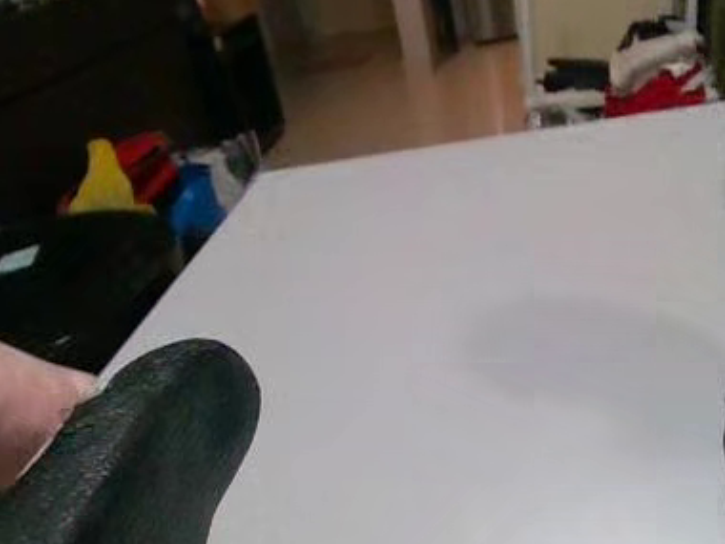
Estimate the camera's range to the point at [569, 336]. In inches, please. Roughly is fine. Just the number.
15

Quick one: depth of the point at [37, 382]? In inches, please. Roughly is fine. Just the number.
27

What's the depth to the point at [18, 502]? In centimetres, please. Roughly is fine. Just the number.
6

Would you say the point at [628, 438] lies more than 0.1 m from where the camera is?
yes

